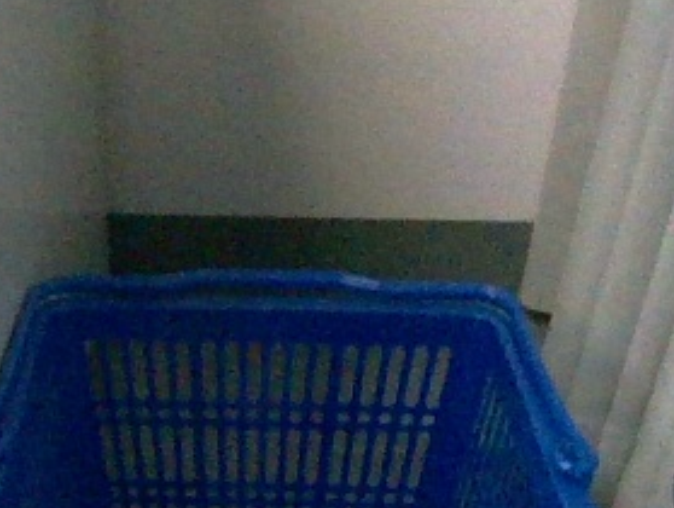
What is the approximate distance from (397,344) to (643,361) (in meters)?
0.202

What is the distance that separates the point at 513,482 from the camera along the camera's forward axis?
0.568 meters

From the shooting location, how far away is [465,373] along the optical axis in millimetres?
637

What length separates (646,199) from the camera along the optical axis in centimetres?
68.7

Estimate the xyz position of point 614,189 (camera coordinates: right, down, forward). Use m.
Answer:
(0.202, -0.047, 0.745)

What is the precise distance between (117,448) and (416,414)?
0.214 meters

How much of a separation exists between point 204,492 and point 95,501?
8.1 cm

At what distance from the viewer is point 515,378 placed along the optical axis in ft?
1.822

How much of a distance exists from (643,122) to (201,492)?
0.409 m

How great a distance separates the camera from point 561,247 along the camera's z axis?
0.884 m

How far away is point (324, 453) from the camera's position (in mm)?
700

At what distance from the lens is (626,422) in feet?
2.495

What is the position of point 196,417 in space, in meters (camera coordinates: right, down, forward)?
(-0.099, 0.115, 0.674)

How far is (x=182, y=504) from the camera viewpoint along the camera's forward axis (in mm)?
715

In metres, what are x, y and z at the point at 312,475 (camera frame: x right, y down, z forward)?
(-0.019, 0.163, 0.712)

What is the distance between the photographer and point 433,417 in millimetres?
675
